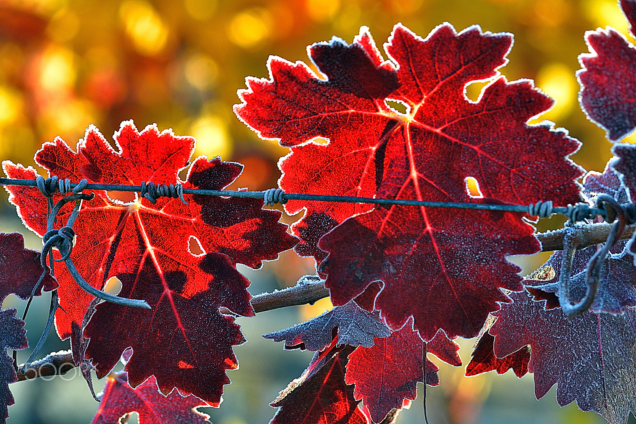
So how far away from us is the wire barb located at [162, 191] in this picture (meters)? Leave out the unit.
0.280
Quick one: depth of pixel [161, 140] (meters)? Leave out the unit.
0.280
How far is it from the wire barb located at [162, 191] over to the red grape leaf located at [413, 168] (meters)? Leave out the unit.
0.099
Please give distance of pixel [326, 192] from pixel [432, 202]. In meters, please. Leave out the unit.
0.041
